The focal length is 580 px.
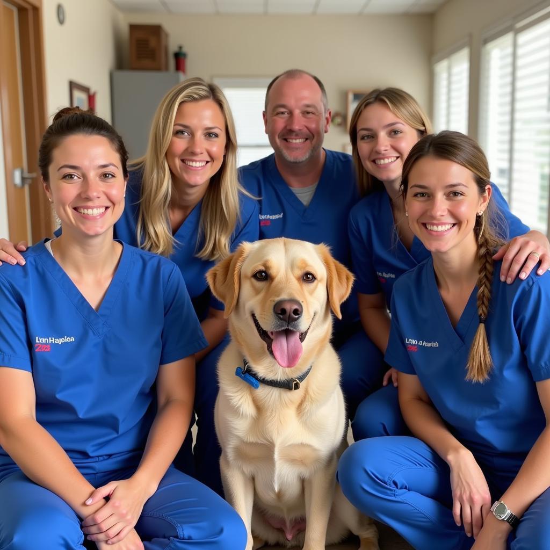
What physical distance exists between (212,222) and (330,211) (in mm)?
570

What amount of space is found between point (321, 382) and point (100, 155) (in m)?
0.87

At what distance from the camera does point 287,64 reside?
732 centimetres

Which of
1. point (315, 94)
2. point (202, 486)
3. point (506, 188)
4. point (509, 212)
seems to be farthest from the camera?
point (506, 188)

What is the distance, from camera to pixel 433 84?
24.0ft

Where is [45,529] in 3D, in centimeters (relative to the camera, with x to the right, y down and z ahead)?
(-48, 53, 121)

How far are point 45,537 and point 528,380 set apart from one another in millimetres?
1178

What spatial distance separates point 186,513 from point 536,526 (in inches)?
31.1

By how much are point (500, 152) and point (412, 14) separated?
8.99 ft

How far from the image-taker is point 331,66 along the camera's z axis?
7324 mm

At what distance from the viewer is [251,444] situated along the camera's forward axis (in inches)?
62.5

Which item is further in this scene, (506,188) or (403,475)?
(506,188)

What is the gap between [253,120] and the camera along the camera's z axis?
759 centimetres

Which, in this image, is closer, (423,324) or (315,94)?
(423,324)

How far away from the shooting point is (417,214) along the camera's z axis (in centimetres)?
159

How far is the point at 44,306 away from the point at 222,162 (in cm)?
97

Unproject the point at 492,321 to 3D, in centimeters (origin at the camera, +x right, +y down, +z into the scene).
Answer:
(56, 12, 150)

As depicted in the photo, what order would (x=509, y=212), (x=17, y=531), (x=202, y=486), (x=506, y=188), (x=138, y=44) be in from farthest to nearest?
(x=138, y=44), (x=506, y=188), (x=509, y=212), (x=202, y=486), (x=17, y=531)

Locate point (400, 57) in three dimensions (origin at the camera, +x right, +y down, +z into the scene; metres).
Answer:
(1.59, -2.75, 7.33)

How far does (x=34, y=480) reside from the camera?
1.37 meters

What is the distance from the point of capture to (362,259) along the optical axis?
2.29 m

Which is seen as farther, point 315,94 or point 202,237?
point 315,94

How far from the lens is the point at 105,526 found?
130cm
